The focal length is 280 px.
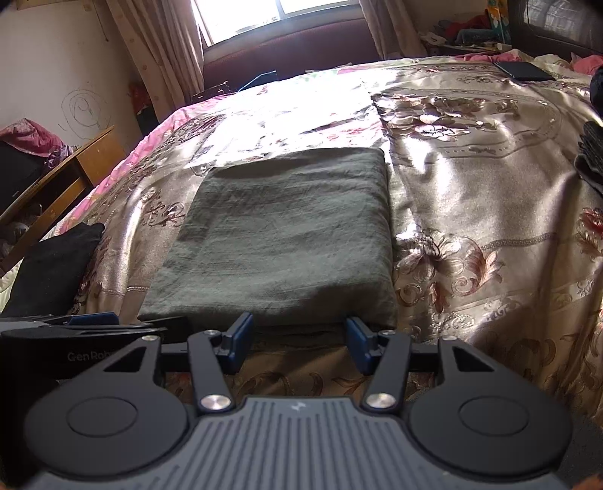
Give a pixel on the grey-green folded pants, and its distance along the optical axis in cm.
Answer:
[286, 241], 21.8 cm

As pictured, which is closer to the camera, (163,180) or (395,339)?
(395,339)

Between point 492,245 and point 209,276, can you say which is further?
point 209,276

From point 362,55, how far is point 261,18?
98.2 centimetres

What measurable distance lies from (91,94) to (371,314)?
2517mm

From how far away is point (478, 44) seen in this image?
1037 millimetres

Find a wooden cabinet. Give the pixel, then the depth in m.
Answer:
(68,176), 1.019 m

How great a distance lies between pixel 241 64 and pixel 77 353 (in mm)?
2324

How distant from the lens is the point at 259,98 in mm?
850

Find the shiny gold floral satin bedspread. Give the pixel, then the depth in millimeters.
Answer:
(470,210), 207 millimeters

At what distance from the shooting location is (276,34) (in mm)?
1741

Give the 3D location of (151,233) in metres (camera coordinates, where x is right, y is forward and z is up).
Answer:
(-0.198, 0.342, 0.027)

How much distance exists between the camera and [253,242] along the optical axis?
230 mm

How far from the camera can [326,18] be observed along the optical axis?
1.63m

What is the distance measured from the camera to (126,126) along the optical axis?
194.5cm

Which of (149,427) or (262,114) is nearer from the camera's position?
(149,427)

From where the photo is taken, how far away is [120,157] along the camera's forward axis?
4.317ft

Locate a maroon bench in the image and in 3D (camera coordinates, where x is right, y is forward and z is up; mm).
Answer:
[294,52], at (-31, 1736, 1520)

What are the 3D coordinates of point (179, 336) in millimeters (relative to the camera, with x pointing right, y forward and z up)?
(-82, 176, -58)

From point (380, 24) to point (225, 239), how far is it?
214.3 cm

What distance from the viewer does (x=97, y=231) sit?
1.308 feet

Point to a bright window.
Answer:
(263, 14)
